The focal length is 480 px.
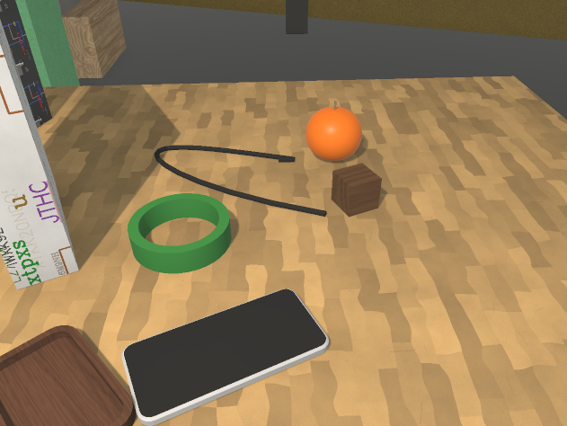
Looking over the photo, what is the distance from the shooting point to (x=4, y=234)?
1.265ft

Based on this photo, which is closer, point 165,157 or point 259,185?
point 259,185

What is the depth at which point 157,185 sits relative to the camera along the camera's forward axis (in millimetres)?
554

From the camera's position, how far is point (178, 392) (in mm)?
323

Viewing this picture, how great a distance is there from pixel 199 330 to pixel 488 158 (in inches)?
16.60

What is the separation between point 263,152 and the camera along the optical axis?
2.022 ft

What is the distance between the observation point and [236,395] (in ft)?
1.08

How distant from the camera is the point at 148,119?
70.2cm

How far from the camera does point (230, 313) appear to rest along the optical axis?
381mm

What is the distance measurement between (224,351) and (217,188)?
23.0 cm

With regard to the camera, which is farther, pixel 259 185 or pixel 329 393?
pixel 259 185

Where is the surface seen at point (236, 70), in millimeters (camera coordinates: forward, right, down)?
(2728, -266, -809)

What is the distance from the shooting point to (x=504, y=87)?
78.8 centimetres

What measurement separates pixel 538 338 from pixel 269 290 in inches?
8.43

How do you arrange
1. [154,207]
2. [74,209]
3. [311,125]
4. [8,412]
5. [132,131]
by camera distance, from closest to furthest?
[8,412] < [154,207] < [74,209] < [311,125] < [132,131]

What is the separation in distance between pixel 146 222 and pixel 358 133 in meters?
0.26

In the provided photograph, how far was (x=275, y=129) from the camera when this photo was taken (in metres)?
0.67

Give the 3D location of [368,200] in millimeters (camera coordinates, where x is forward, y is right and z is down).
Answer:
(499, 89, -13)

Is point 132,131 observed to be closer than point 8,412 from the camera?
No

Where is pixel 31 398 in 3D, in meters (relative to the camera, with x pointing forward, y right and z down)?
(0.327, -0.172, 0.126)

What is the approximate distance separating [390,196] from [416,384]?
23.9 centimetres

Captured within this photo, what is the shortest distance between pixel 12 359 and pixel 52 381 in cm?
3.8

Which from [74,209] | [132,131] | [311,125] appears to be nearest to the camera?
[74,209]
